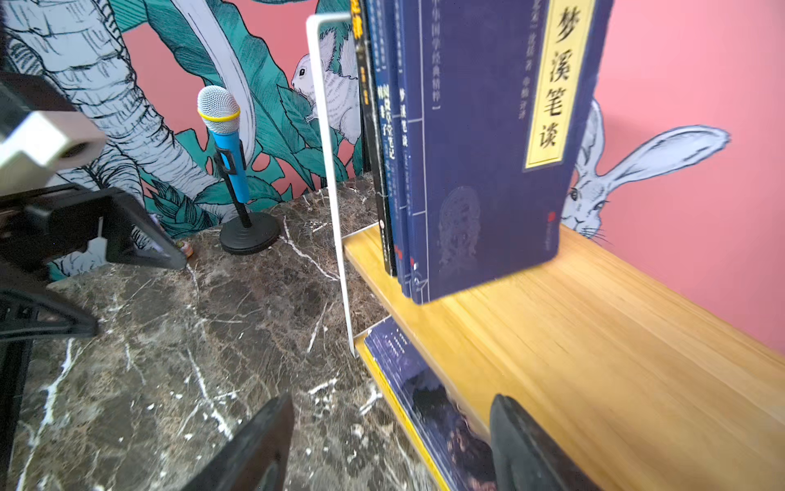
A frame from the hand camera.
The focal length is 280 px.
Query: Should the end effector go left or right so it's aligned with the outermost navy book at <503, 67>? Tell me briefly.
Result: Confirmed: right.
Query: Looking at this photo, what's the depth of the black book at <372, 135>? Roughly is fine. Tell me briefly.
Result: Maybe 17 cm.
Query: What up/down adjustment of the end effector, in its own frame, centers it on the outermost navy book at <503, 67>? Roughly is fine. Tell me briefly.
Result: Move the gripper 11 cm up.
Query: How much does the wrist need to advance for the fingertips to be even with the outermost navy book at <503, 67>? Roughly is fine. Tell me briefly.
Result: 12 cm from the fingertips.
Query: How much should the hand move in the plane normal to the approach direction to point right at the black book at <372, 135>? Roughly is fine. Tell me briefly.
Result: Move the gripper 1 cm left and 7 cm up.
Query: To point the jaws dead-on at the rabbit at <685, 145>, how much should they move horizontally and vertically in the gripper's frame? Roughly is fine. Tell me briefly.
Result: Shift 33 cm right and 5 cm up.
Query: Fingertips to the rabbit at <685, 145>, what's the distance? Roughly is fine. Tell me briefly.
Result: 42 cm away.
